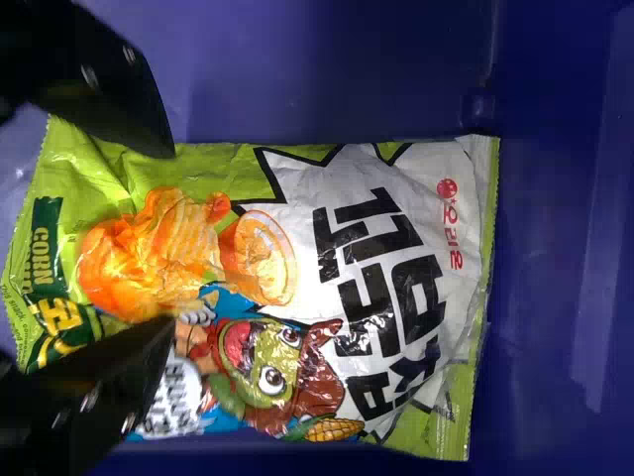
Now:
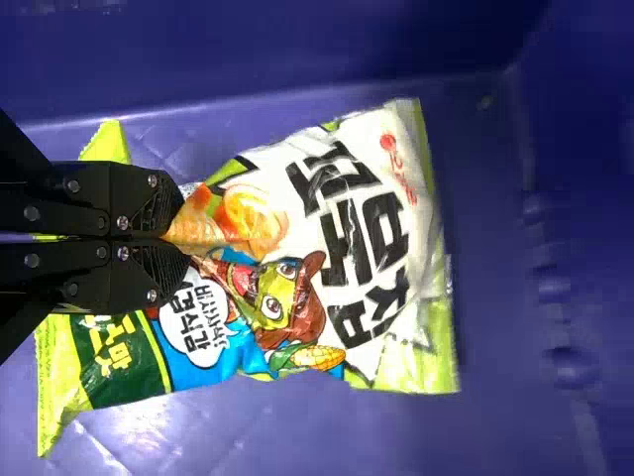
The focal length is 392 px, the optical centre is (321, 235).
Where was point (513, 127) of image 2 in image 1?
[482, 14]
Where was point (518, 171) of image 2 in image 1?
[472, 69]
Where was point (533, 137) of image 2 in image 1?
[500, 31]
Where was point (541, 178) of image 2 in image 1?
[494, 82]
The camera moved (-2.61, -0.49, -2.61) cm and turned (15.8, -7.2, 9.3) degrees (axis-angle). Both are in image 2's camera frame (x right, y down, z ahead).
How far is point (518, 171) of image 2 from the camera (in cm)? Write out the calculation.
Same point in image 1: (472, 69)
Lens distortion: small
Without the rotation = (472, 69) rotated by (-15.8, 7.2, -9.3) degrees = (496, 156)
Shift in x = 496 - 518 = -22 px
Pixels from centre = 496 - 321 = 175 px
Depth = (focal length × move right - pixels from centre × move ahead) / shift = (392 × (-2.61) - 175 × (-2.61)) / (-22) = (-1023.12 - (-456.75)) / (-22) = -566.37 / (-22) = 25.7 cm
